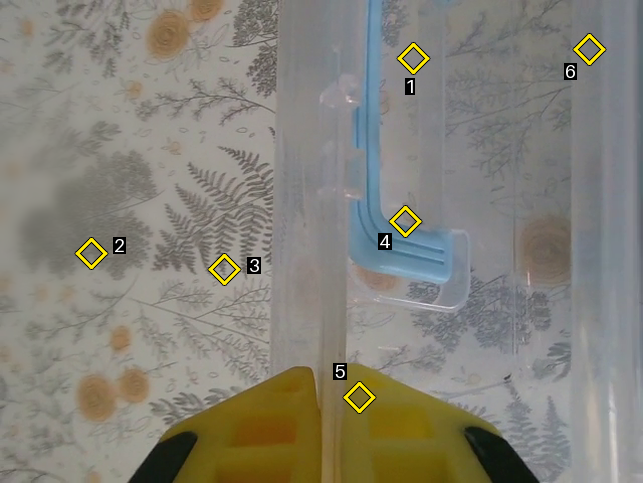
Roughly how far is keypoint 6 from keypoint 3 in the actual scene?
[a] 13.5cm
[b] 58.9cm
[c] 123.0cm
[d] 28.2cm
d

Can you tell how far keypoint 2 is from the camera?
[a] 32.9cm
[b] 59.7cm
a

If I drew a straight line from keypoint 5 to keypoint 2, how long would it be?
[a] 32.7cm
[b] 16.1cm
a

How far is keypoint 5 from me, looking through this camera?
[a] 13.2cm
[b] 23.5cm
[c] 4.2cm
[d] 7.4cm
d

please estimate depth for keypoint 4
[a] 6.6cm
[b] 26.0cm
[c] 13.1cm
b

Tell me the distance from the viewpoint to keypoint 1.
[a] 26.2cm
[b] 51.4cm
a

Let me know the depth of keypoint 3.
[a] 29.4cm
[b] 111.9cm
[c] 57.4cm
a

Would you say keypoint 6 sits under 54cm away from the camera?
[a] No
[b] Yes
b

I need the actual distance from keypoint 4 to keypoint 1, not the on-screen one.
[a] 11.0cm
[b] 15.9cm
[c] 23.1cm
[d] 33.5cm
a

